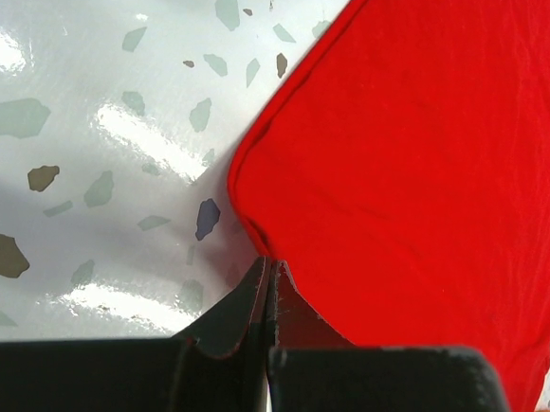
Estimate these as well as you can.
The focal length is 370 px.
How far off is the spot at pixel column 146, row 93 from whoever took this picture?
about 16.4 cm

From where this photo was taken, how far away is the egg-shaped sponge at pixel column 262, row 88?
There isn't an egg-shaped sponge in this view.

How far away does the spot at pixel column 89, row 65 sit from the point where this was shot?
about 15.0 cm

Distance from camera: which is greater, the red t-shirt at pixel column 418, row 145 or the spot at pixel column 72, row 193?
the red t-shirt at pixel column 418, row 145

